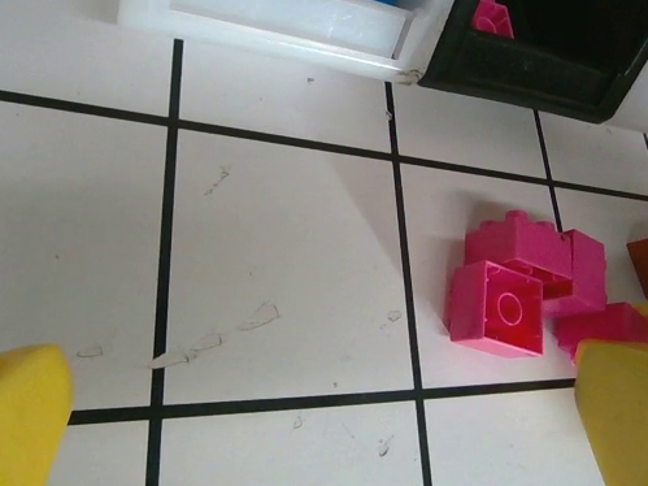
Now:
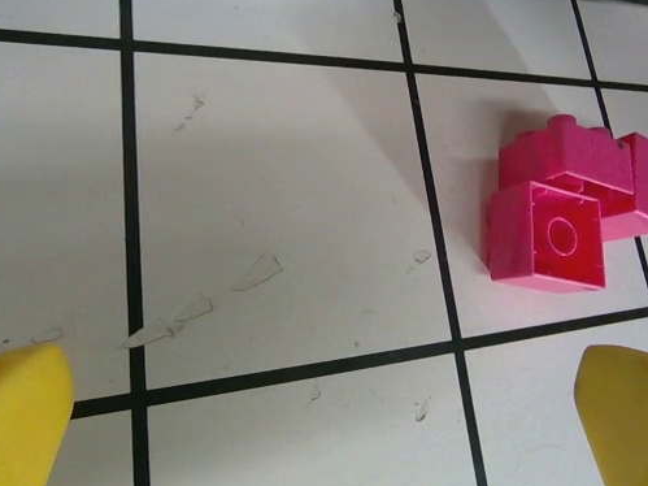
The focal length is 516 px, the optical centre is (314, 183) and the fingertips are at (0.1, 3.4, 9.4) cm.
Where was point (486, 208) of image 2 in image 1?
[450, 280]
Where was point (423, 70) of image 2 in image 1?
[407, 161]
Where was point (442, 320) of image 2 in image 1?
[407, 371]
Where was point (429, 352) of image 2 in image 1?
[394, 398]
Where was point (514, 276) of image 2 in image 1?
[468, 338]
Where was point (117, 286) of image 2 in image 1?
[148, 316]
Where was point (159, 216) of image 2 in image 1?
[185, 262]
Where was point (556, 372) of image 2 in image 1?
[500, 426]
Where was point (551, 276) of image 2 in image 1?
[498, 340]
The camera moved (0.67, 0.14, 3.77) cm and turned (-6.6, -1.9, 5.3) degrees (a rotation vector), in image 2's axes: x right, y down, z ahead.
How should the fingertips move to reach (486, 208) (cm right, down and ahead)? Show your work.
Same point in image 1: (450, 280)
Lens distortion: small
With the camera's turn undone = (450, 280) rotated by (6.6, 1.9, -5.3) degrees = (472, 207)
Disparity in x = 472 - 486 = -14 px
Pixels from centre = 472 - 314 = 158 px
Depth = (focal length * move right - pixels from centre * move ahead) / disparity = (516 * 0.67 - 158 * 3.77) / (-14) = (345.72 - 595.66) / (-14) = -249.94 / (-14) = 17.9 cm
Right of the camera = (x - centre x) * depth / focal length = (486 - 314) * 17.9 / 516 = 6.0 cm
Down from the camera = (y - centre y) * depth / focal length = (208 - 183) * 17.9 / 516 = 0.9 cm
From the fingertips = (right, down, depth) - fingertips = (6.0, 0.9, 17.9) - (0.1, 3.4, 9.4) = (5.9, -2.5, 8.5) cm
Between the fingers? no
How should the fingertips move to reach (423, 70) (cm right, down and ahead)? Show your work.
Same point in image 1: (407, 161)
Lens distortion: small
With the camera's turn undone = (407, 161) rotated by (6.6, 1.9, -5.3) degrees = (421, 91)
Disparity in y = 91 - 70 = 21 px
Pixels from centre = 91 - 183 = -92 px
Depth = (focal length * move down - pixels from centre * move ahead) / disparity = (516 * 0.14 - (-92) * 3.77) / 21 = (72.24 - (-346.84)) / 21 = 419.08 / 21 = 20.0 cm
Right of the camera = (x - centre x) * depth / focal length = (423 - 314) * 20.0 / 516 = 4.2 cm
Down from the camera = (y - centre y) * depth / focal length = (70 - 183) * 20.0 / 516 = -4.4 cm
From the fingertips = (right, down, depth) - fingertips = (4.2, -4.4, 20.0) - (0.1, 3.4, 9.4) = (4.1, -7.8, 10.6) cm
Between the fingers? no
